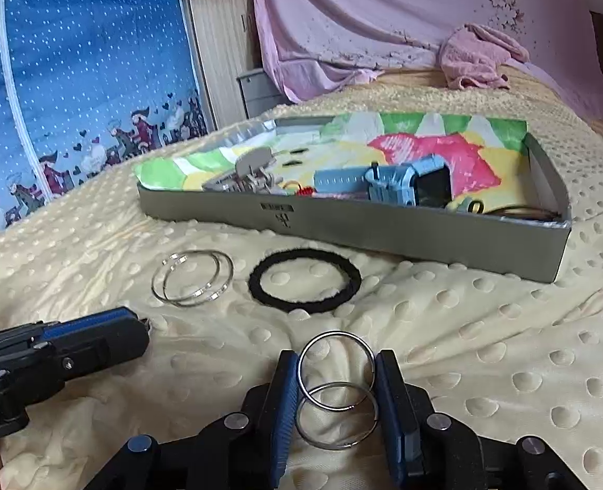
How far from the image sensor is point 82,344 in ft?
0.325

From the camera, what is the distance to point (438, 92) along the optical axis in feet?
2.334

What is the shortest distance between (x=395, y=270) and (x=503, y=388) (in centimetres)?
8.7

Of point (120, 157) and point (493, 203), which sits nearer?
point (493, 203)

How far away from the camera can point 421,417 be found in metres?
0.073

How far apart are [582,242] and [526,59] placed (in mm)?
1137

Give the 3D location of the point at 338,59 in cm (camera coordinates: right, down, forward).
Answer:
(13.2, -77.2, 117.6)

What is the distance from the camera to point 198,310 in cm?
15.8

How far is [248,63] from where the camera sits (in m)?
1.443

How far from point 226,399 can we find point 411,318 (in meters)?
0.080

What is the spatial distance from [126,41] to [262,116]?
729 millimetres

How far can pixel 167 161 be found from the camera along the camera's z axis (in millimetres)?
319

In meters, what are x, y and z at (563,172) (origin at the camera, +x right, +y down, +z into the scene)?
(0.261, -0.083, 0.243)

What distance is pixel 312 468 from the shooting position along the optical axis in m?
0.079

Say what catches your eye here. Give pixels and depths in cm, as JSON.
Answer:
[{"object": "blue watch", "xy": [395, 183], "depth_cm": 17.0}, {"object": "grey tray", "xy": [382, 228], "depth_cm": 16.5}, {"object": "metal clip", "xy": [246, 175], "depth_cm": 23.5}]

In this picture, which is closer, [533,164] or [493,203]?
[493,203]

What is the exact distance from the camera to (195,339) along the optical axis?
14.1 centimetres

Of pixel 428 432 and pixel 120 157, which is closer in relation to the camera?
pixel 428 432
